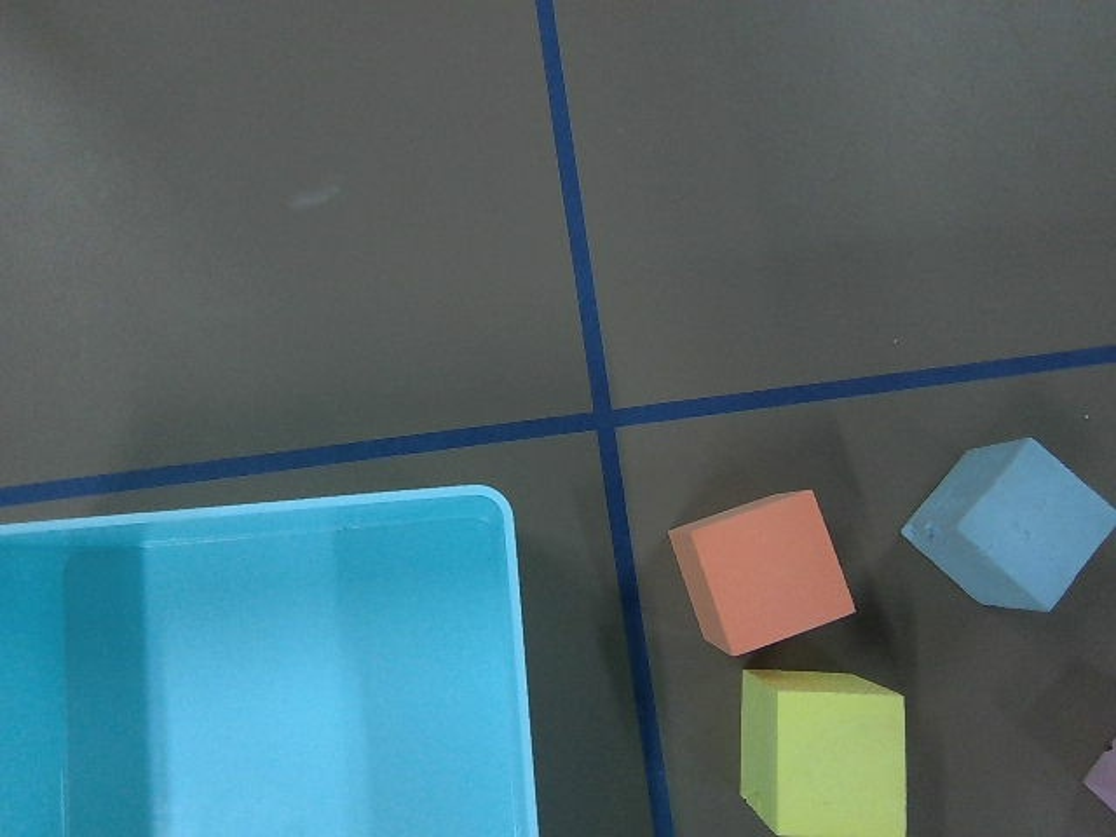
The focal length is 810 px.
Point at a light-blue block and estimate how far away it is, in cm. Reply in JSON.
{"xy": [1008, 523], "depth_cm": 38.8}
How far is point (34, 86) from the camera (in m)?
0.444
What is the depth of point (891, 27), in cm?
47.8
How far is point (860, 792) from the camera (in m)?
0.368
